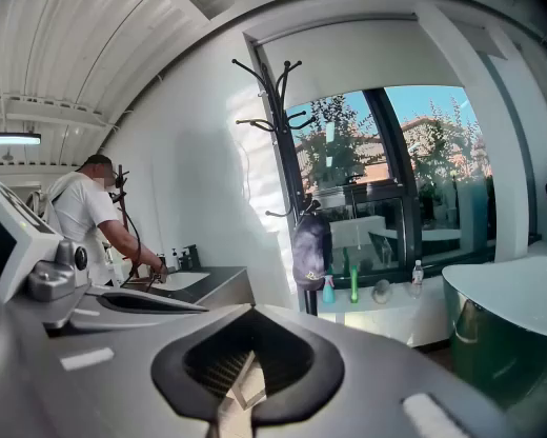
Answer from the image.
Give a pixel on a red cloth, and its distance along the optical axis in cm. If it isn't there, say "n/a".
n/a
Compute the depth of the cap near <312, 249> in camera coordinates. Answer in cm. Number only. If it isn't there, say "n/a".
46.1
